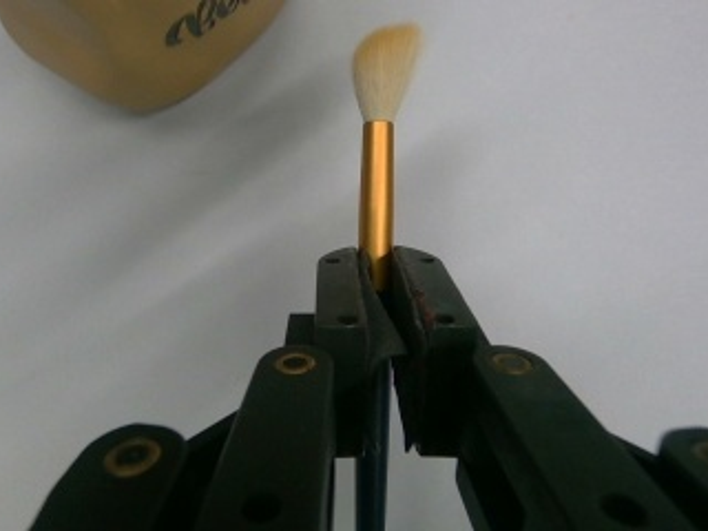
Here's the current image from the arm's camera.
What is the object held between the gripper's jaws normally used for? A brush like this is normally used for applying or blending something such as makeup or paint.
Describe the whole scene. A black gripper holds a brush with pale bristles, a gold-coloured metal collar and a dark handle. Behind it is a plain, whitish surface with soft shadows. A tan object with dark script lettering is partly visible in the top left corner.
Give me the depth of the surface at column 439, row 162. 0.150 m, roughly.
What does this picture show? It shows a black gripper holding a soft-bristled brush over a whitish surface, with part of a tan object in the corner.
